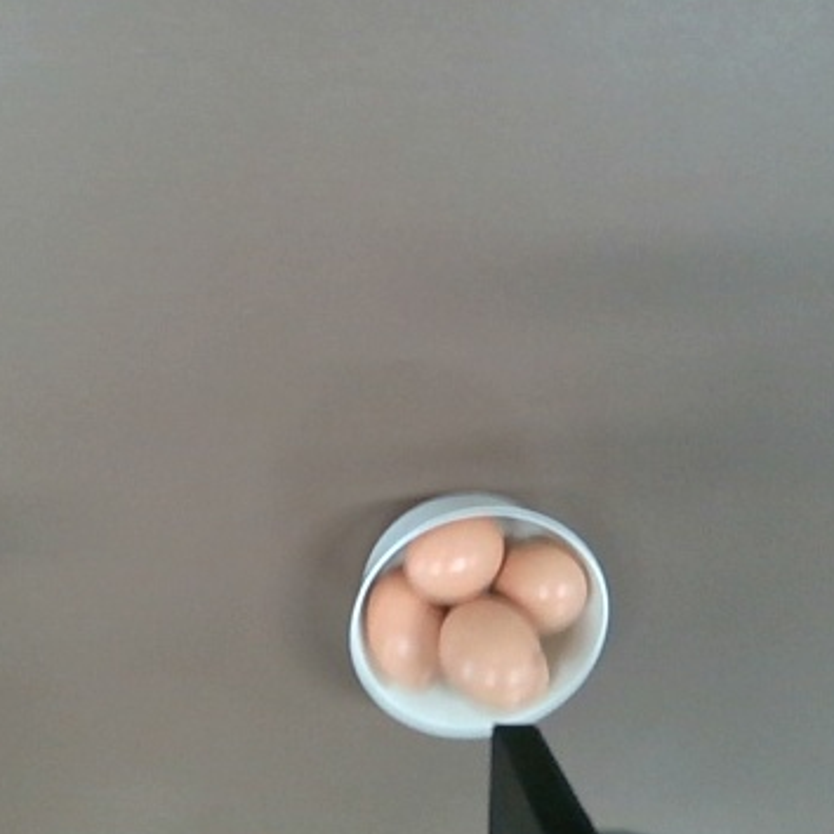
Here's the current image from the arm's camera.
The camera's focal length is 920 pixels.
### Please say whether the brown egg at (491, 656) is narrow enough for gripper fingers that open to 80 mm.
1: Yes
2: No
1: Yes

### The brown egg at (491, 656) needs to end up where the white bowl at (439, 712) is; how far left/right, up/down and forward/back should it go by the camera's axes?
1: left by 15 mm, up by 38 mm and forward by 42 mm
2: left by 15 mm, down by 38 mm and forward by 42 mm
2: left by 15 mm, down by 38 mm and forward by 42 mm

